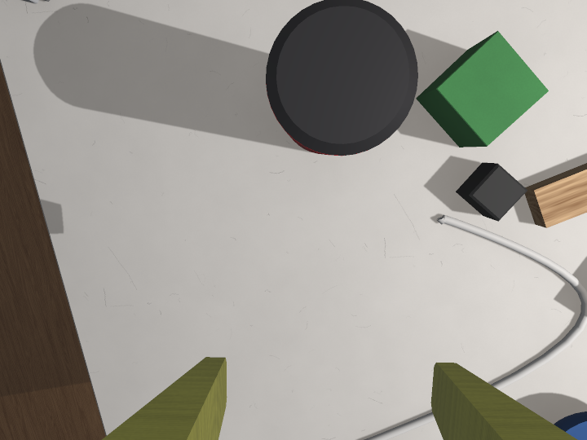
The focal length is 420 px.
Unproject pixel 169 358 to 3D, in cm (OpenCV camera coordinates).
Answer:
(-9.0, 10.0, 30.5)

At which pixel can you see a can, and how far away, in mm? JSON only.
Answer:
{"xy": [342, 77], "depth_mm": 143}

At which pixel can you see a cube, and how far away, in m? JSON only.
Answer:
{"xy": [482, 93], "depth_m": 0.230}

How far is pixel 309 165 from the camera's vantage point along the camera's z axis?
0.281 meters

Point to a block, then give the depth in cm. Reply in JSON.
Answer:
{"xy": [492, 191], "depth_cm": 25.6}

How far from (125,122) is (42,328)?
1081 mm

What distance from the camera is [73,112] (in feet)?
0.915

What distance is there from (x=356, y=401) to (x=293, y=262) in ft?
0.372

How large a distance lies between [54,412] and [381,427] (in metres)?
1.191

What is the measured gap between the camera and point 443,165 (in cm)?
27.9

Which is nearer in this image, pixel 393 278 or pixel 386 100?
pixel 386 100

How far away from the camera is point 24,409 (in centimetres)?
117.1

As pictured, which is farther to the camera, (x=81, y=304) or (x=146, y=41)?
(x=81, y=304)

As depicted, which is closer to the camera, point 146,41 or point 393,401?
point 146,41

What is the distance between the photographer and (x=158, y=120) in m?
0.278

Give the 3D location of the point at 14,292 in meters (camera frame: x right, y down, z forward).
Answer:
(-0.740, 0.191, 1.117)

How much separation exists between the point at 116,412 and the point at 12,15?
282 millimetres

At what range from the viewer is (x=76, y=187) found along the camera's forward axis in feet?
0.941

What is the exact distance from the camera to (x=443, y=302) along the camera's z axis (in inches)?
11.56

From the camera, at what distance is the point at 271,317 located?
0.979 feet
